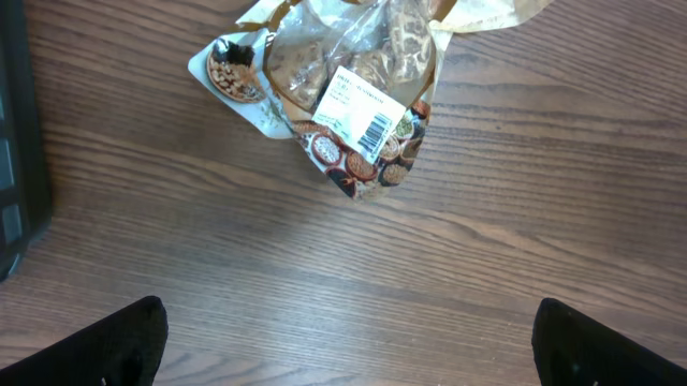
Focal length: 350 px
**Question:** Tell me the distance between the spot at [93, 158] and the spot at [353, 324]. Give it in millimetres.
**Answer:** 235 millimeters

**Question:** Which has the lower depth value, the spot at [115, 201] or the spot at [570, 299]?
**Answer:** the spot at [115, 201]

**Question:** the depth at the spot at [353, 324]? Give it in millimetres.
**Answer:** 299 millimeters

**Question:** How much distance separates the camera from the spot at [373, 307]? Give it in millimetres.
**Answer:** 297 millimeters

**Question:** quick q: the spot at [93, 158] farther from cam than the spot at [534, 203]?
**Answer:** no

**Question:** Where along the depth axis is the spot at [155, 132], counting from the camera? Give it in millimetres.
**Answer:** 241 millimeters

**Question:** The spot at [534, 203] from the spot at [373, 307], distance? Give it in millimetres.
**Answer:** 161 millimeters

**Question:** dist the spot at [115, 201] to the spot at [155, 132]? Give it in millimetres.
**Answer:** 59 millimeters

